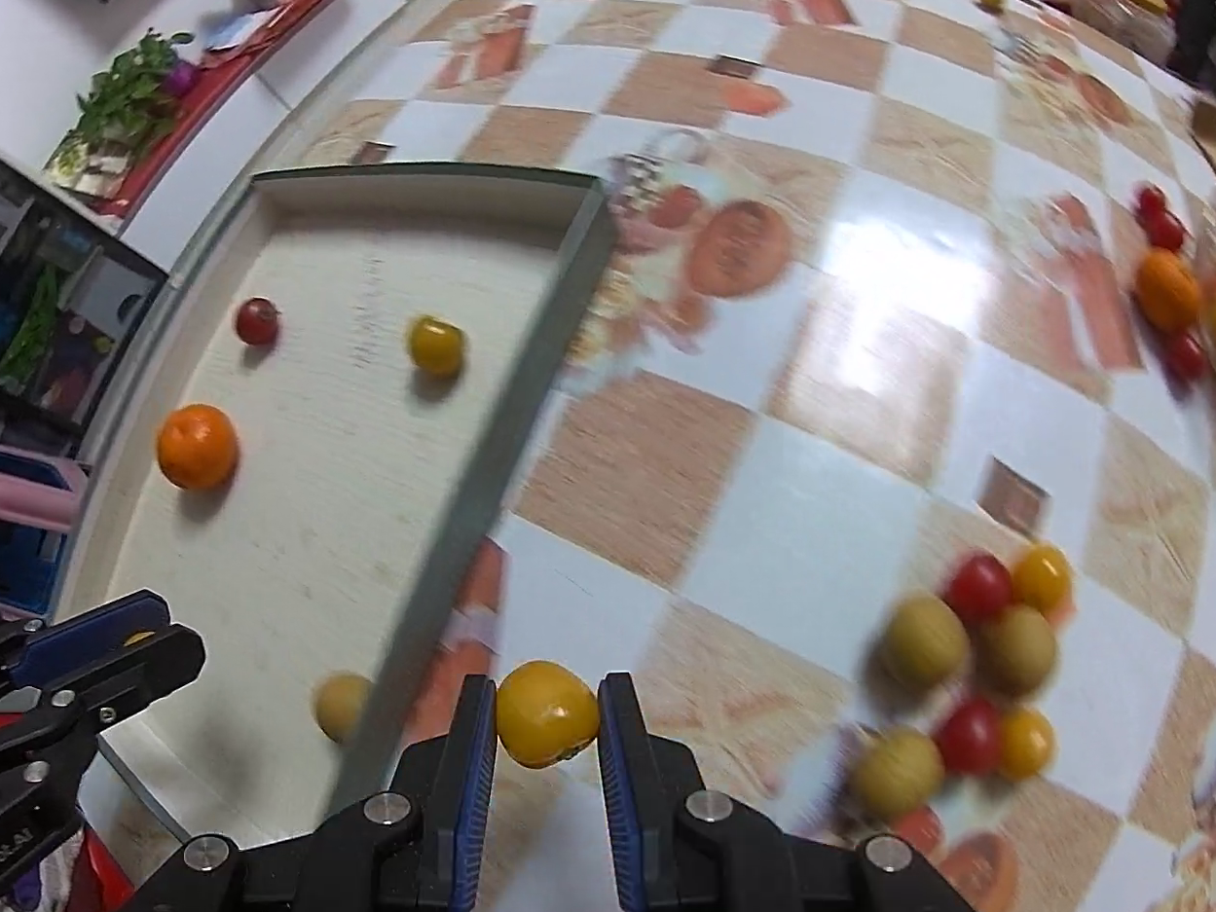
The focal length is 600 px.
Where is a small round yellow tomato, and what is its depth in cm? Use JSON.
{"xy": [544, 711], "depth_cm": 11.7}
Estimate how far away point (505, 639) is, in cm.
19.7
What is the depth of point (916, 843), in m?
0.141
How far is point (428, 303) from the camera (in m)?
0.233
